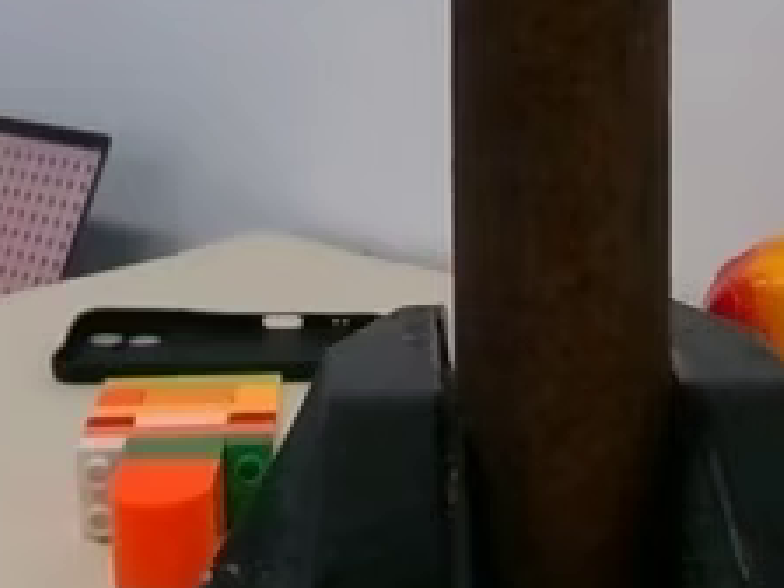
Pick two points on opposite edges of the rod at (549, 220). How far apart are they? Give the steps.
Real span ≈ 1.1 cm
Opposite edges: (457, 221), (667, 219)
Span in the image = √((667 − 457)² + (221 − 219)²) = 210 px
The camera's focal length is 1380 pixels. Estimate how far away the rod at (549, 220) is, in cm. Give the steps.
Depth = focal length × real span ÷ span in the image = 1380 × 1.1 ÷ 210 = 7.2 cm
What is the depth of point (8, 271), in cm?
88.6
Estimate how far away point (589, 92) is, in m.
0.07
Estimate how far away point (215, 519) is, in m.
0.43
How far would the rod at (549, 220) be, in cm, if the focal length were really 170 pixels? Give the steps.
Depth = focal length × real span ÷ span in the image = 170 × 1.1 ÷ 210 = 0.9 cm
